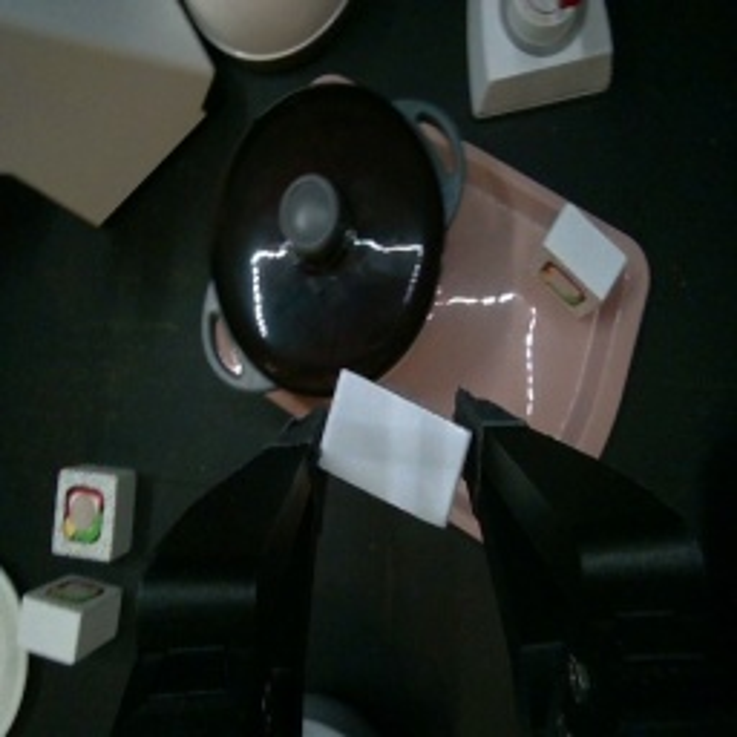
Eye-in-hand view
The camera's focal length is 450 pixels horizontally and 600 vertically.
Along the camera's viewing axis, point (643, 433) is 297 millimetres out.
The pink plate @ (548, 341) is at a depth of 305 millimetres.
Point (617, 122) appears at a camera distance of 311 millimetres.
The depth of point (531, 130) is 320 millimetres.
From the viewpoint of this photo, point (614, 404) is 293 millimetres away.
